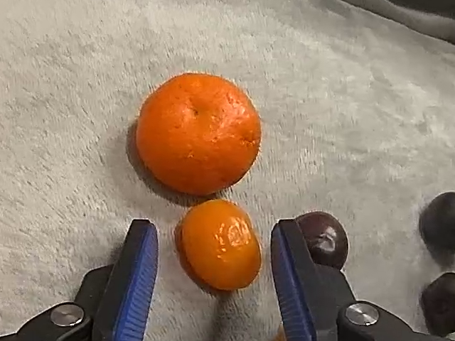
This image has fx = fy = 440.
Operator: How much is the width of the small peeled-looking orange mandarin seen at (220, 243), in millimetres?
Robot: 24 millimetres.
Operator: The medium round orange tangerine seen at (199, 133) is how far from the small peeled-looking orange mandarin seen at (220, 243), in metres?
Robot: 0.033 metres.
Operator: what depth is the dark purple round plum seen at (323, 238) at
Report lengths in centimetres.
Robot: 13.7 centimetres.
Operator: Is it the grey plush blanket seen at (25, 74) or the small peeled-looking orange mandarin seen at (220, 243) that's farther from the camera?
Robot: The grey plush blanket.
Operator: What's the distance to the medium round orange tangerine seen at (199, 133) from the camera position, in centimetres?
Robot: 13.1 centimetres.
